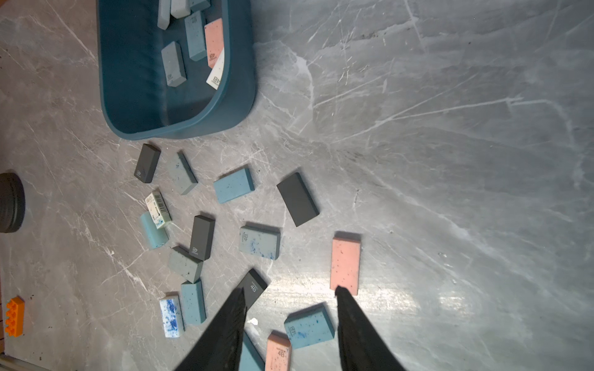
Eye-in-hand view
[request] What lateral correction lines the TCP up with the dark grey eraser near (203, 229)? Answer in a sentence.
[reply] The lateral offset of the dark grey eraser near (203, 229) from the gripper fingertips is 4.1 in to the left.
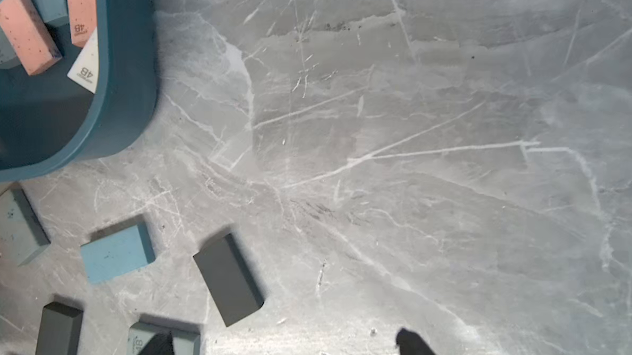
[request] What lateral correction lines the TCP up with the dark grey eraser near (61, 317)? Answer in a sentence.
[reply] The lateral offset of the dark grey eraser near (61, 317) from the gripper fingertips is 5.8 in to the left.
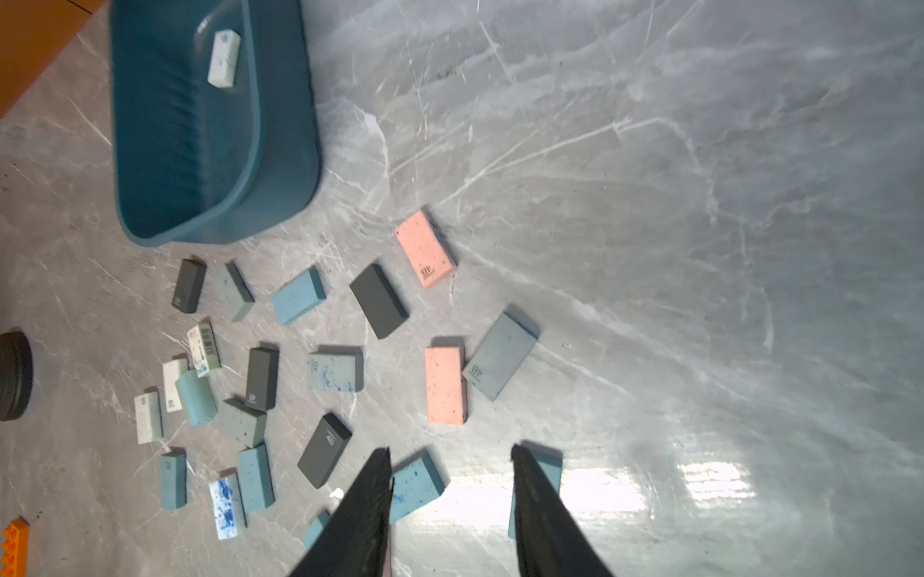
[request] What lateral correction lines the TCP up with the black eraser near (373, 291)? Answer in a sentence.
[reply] The lateral offset of the black eraser near (373, 291) from the gripper fingertips is 2.2 in to the left.
